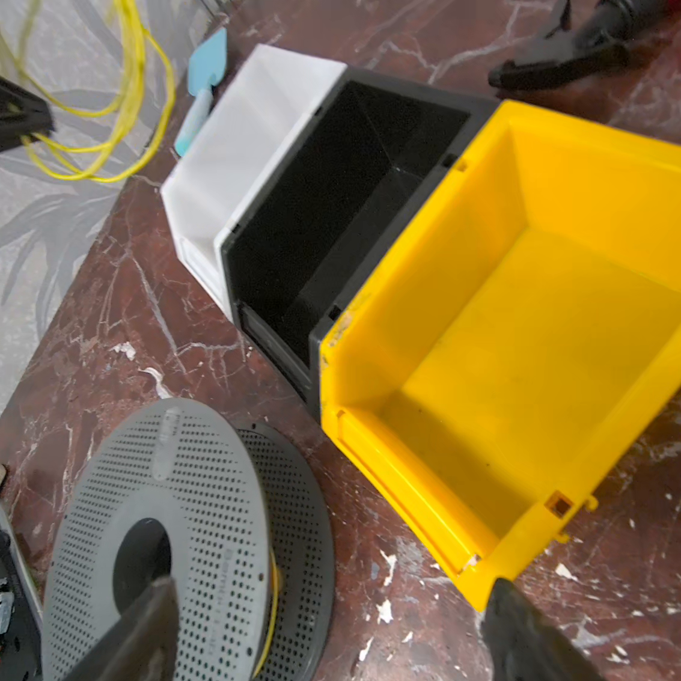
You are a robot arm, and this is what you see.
Moving the grey spool at (175, 469) toward the black bin at (371, 156): is that a move to the left or to the right in this view?

Right.

With the gray perforated spool at (299, 537) as the goal, is the required motion of the yellow bin at (583, 266) to the left or to the right in the image?

Left.

Going by the picture alone, is the black bin at (371, 156) up or down from the grey spool at (175, 469)? One word.

Up.

Considering only the vertical axis of the image, is the black bin at (371, 156) down or up from the yellow bin at (583, 266)?

Up.

Vertically in the frame, which direction is the yellow bin at (583, 266) from the gray perforated spool at (299, 537): down or up?

Up.

